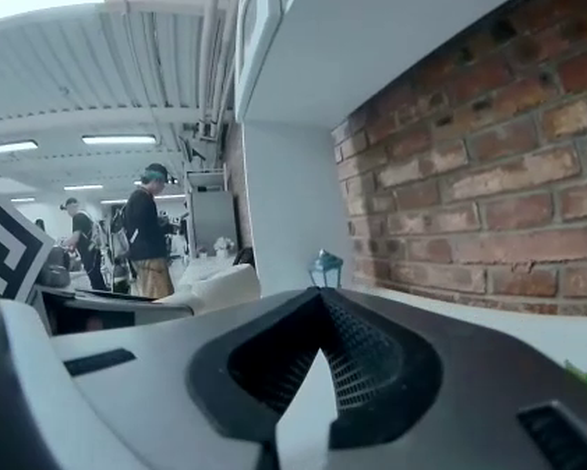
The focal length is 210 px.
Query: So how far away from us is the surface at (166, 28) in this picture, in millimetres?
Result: Its depth is about 1334mm.
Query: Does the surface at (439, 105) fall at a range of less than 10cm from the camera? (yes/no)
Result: no
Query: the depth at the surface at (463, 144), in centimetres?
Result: Somewhere near 28.1cm.
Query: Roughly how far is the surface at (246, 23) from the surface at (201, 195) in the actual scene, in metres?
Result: That's roughly 2.475m.
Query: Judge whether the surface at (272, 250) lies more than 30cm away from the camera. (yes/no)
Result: yes
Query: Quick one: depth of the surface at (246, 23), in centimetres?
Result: About 37.4cm from the camera.
